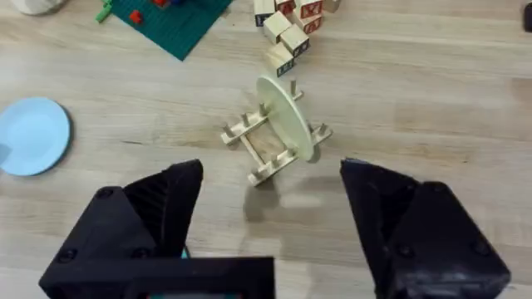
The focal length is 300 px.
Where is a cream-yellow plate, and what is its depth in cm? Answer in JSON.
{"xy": [286, 116], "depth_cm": 34.7}
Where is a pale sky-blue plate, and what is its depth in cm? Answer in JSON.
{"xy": [31, 135], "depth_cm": 43.7}
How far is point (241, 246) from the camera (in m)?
0.40
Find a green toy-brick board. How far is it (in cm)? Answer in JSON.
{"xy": [166, 20], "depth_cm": 46.3}
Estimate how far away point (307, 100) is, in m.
0.43
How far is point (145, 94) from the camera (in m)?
0.45
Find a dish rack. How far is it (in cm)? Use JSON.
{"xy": [268, 154], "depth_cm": 41.9}
